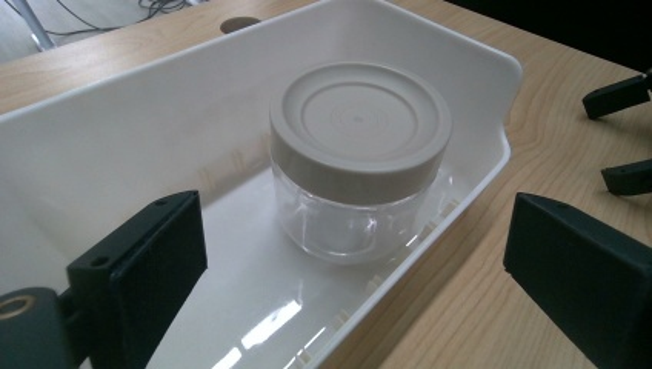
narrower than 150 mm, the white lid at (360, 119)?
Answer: Yes.
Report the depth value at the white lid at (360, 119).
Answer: 149 mm.
